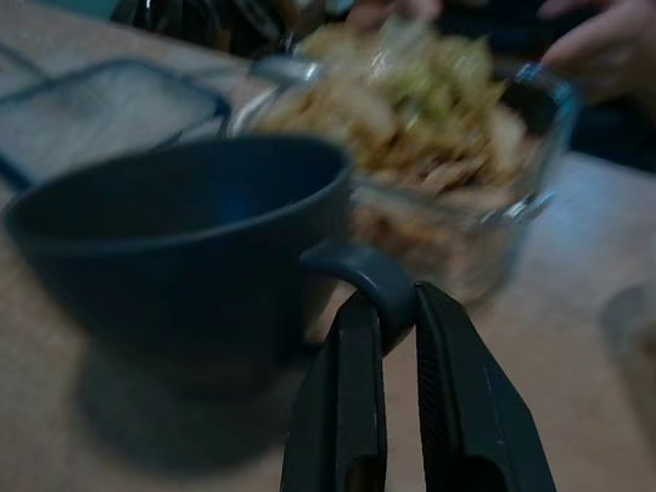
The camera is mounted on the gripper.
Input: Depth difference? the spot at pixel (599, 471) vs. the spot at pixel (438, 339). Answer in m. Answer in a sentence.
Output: Depth-wise, the spot at pixel (599, 471) exceeds the spot at pixel (438, 339) by 0.081 m.
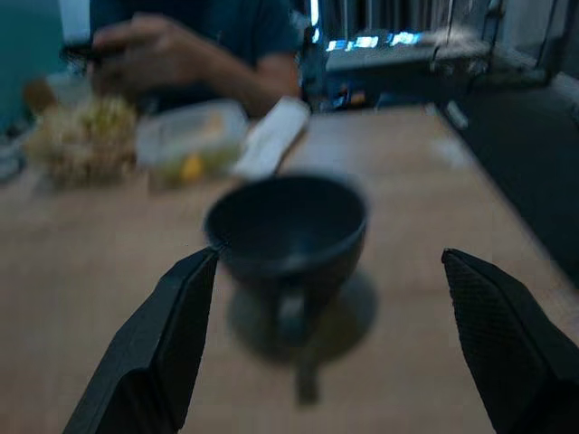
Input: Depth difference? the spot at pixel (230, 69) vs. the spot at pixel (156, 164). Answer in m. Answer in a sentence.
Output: Depth-wise, the spot at pixel (230, 69) exceeds the spot at pixel (156, 164) by 0.220 m.
